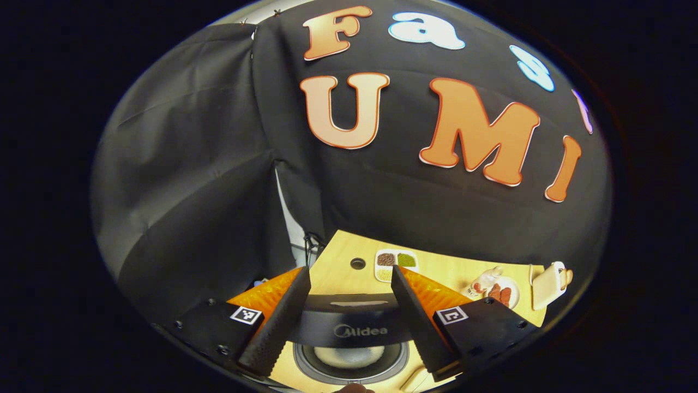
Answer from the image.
The surface at x=439, y=162 or the surface at x=323, y=186, farther from camera? Reply in plain English. Of the surface at x=439, y=162 and the surface at x=323, y=186, the one farther from the camera is the surface at x=323, y=186.
Does the camera see the surface at x=455, y=286 at a greater distance than the surface at x=216, y=289? True or false? False
How far into the scene is the surface at x=368, y=164, counting from the camera? No need to be exact. Reply in plain English. Measured from the camera, the surface at x=368, y=164 is 61 centimeters away.
Report the depth value at the surface at x=367, y=284. No need to be exact. Reply in plain English. From where the picture was taken, the surface at x=367, y=284 is about 52 centimeters away.
What distance separates the surface at x=450, y=184 from the camera? No need to be exact. Reply in plain English. The surface at x=450, y=184 has a depth from the camera of 48 centimeters.
